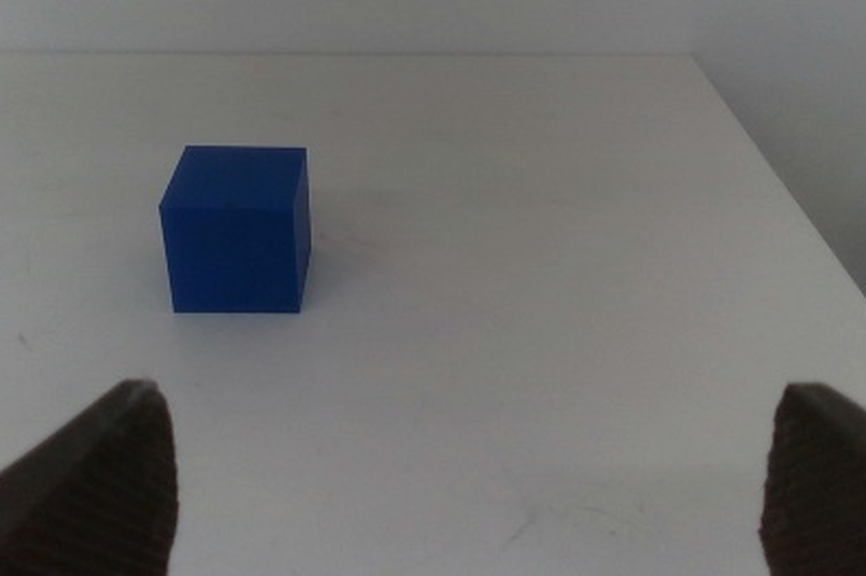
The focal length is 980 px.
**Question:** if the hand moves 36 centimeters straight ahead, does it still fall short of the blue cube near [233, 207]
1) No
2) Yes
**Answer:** 1

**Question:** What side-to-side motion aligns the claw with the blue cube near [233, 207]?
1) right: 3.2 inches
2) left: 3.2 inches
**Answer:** 2

